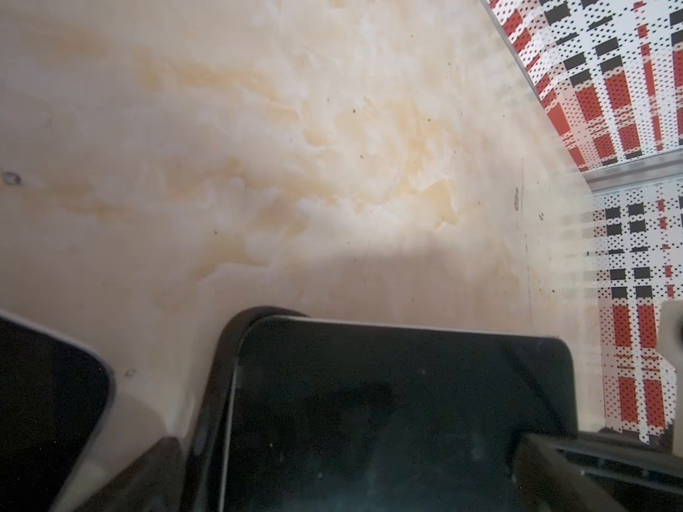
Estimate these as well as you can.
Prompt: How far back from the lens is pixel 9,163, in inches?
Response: 3.2 in

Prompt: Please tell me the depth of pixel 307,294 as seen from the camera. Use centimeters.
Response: 13.7 cm

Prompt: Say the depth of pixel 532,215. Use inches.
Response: 13.8 in

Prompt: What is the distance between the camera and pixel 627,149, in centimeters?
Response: 56.6 cm

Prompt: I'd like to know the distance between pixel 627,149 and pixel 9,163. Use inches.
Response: 29.7 in

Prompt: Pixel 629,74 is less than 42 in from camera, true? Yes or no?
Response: yes

